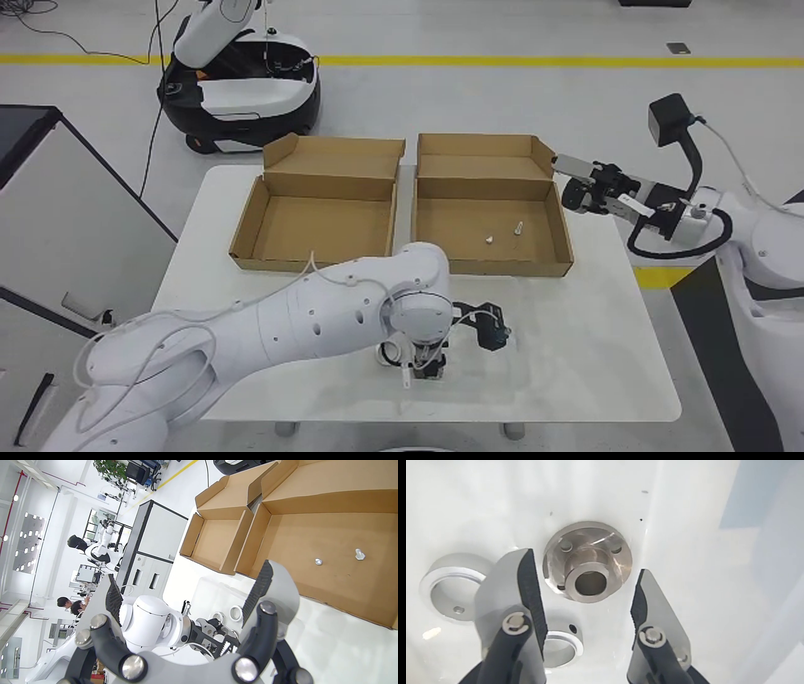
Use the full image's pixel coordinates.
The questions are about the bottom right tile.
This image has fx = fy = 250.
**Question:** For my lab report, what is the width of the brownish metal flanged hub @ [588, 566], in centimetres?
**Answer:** About 5.3 centimeters.

